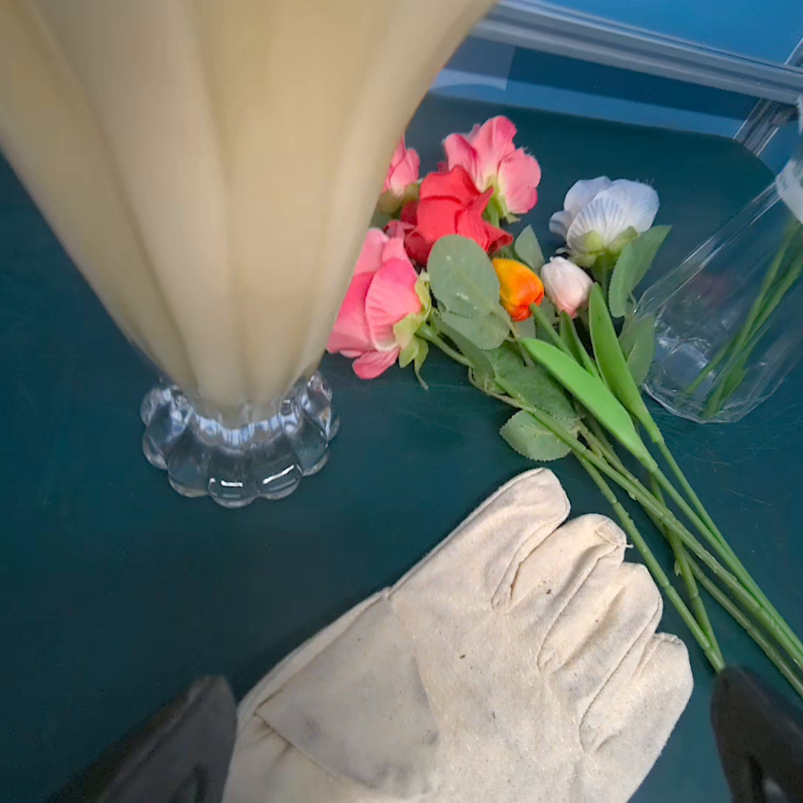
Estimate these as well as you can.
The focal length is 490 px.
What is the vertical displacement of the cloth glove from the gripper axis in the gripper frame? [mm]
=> 121 millimetres down
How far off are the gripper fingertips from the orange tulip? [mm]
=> approximately 248 millimetres
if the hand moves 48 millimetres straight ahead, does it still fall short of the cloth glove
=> yes
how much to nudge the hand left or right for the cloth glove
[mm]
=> 11 millimetres to the right
